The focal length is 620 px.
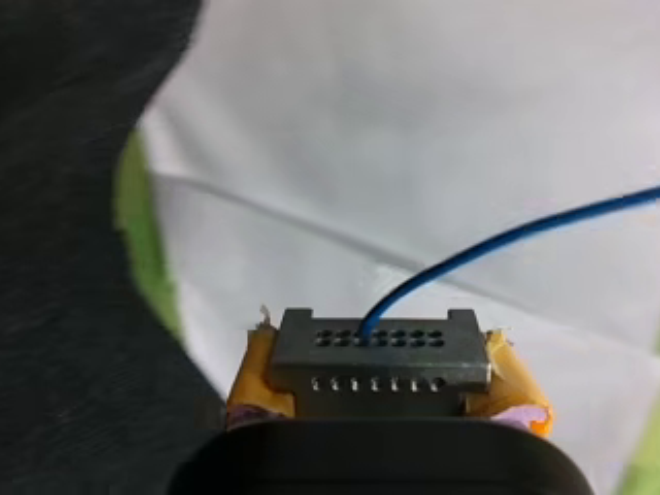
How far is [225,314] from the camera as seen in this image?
53.4 centimetres

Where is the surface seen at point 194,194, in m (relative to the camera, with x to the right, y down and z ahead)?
(-0.103, -0.040, 0.486)

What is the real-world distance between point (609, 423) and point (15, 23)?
1.300 ft

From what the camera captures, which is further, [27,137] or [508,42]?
[27,137]

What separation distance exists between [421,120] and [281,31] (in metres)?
0.104

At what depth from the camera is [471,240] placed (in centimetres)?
37.9

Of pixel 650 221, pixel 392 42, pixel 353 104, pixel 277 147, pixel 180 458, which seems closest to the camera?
pixel 650 221

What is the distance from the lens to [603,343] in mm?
358

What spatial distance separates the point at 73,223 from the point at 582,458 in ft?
1.329

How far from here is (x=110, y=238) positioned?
1.769ft

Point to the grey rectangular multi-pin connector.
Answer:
[378, 349]

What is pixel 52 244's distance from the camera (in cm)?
47.3

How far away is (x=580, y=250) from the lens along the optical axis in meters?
0.340

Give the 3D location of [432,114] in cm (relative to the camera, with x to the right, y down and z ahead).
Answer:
(5.8, -7.6, 35.5)

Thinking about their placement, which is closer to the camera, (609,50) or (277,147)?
(609,50)

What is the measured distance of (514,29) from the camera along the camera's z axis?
0.309 meters

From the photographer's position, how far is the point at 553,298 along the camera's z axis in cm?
36.2

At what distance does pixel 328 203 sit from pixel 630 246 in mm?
194
